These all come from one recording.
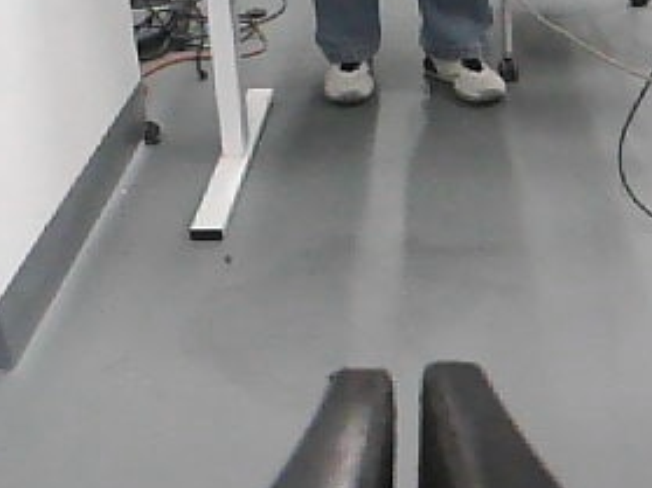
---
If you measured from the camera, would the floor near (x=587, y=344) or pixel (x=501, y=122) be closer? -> The floor near (x=587, y=344).
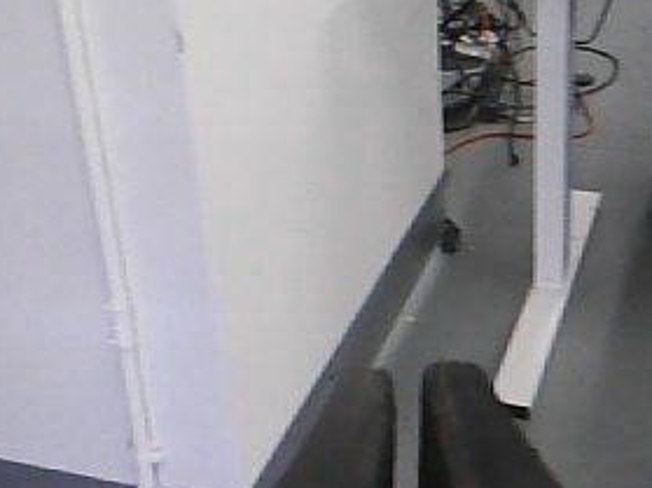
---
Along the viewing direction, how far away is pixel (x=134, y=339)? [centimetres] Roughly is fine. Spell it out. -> One hundred thirty centimetres.
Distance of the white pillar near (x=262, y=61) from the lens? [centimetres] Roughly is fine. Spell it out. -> One hundred twenty-nine centimetres.
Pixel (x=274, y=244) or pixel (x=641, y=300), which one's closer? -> Pixel (x=274, y=244).
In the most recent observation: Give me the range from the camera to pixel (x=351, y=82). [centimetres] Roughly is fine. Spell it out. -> One hundred fifty-six centimetres.
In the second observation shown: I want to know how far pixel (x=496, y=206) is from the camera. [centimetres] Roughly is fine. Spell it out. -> Two hundred seventeen centimetres.
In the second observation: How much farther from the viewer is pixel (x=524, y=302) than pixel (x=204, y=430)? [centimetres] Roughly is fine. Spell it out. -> Fifty-three centimetres.
